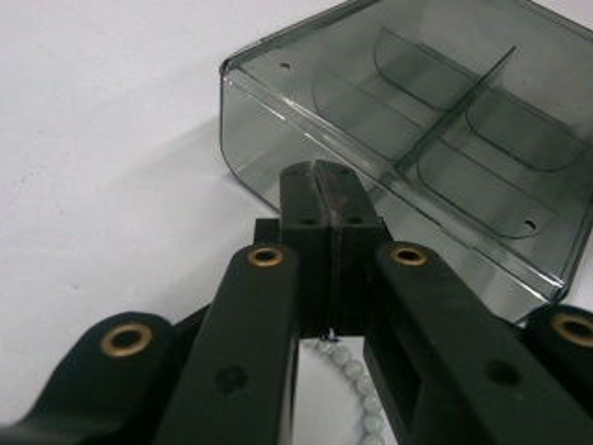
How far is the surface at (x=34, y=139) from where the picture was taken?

That's 16.0 centimeters.

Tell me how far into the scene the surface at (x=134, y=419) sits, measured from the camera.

Approximately 4.9 centimeters.

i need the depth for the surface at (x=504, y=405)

Maybe 4.7 centimeters.

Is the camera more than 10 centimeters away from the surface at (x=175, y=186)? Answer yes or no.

Yes

